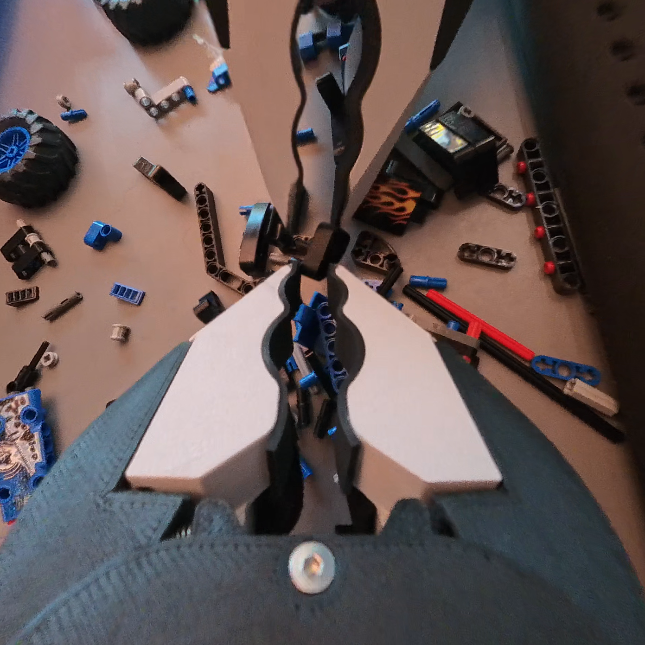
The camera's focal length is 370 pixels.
the spot at <99, 431> range from camera (inches)	2.8
the spot at <644, 54> depth (inches)	5.8
the spot at <610, 426> or the spot at <145, 433> farther away	spot at <610, 426>
nearer of the spot at <604, 384> and the spot at <5, 221>	spot at <604, 384>
the spot at <369, 484> depth (inches)	2.9
dist the spot at <610, 426> to the spot at <5, 221> (inches)	13.2
